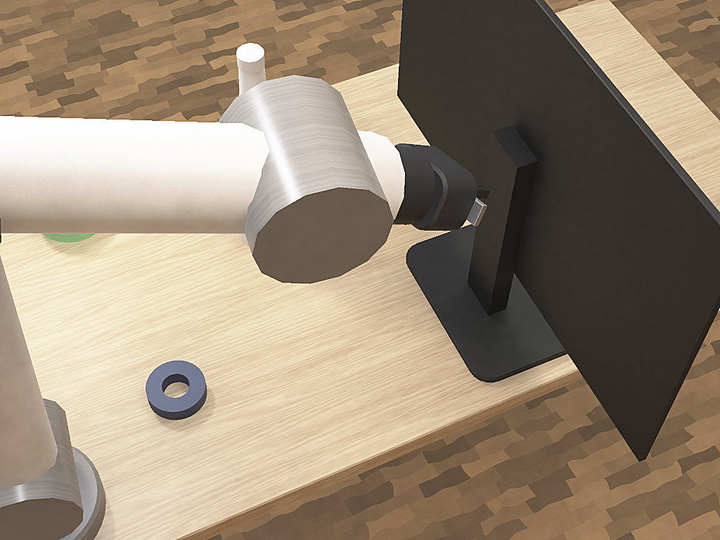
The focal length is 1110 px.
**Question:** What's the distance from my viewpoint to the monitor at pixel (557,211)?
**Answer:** 3.7 feet

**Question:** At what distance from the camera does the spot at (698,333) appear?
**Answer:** 3.2 feet

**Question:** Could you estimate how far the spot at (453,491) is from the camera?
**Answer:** 6.5 feet

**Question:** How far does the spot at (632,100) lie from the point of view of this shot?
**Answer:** 5.2 feet

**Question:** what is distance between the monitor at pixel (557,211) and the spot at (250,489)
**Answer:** 1.5 feet

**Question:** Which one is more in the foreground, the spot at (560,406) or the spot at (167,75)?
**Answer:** the spot at (560,406)

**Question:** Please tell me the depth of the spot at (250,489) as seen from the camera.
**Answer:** 4.0 feet

